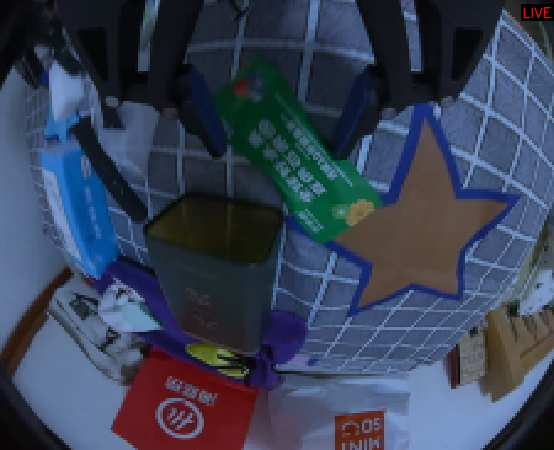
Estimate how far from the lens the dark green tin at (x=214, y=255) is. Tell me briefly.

Close to 100 mm.

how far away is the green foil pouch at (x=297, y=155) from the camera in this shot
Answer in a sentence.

I'd say 122 mm.

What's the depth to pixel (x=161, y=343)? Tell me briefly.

About 298 mm from the camera.

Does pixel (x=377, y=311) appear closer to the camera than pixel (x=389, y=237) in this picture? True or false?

false

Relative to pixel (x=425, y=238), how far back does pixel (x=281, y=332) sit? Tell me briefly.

Something like 48 mm.

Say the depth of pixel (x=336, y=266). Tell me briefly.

Around 157 mm.

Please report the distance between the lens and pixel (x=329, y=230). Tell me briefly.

Close to 140 mm.

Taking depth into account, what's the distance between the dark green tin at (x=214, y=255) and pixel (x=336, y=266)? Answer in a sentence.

That's roughly 97 mm.

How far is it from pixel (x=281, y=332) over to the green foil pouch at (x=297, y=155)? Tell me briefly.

About 163 mm apart.

